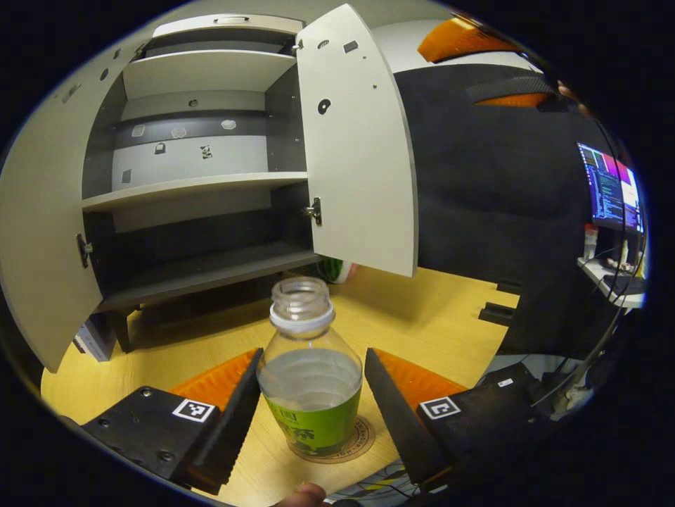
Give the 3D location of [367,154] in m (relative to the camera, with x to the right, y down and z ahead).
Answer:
(0.050, -0.175, 0.321)

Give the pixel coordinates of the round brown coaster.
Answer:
(356, 446)

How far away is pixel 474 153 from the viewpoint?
3.314ft

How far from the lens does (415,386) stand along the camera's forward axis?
0.093 m

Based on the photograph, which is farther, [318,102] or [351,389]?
[318,102]

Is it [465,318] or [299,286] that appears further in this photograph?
[465,318]

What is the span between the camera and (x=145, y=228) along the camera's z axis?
1.440ft

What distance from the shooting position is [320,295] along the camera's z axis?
0.367ft

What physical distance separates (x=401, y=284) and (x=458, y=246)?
2.088ft

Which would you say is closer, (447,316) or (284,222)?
(447,316)

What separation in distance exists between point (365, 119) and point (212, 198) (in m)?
0.467

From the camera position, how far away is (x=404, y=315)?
460 mm

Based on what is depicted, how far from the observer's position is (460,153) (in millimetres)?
977

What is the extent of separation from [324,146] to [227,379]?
432 mm

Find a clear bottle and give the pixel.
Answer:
(308, 365)

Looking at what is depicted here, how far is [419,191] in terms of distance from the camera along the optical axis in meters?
0.924

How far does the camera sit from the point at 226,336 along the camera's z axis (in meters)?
0.402

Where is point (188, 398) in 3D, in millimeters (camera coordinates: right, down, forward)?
(-67, 78, 67)

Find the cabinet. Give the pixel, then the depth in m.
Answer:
(194,183), 0.305 m

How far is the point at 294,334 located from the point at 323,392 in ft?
0.142

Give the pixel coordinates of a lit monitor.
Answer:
(612, 187)
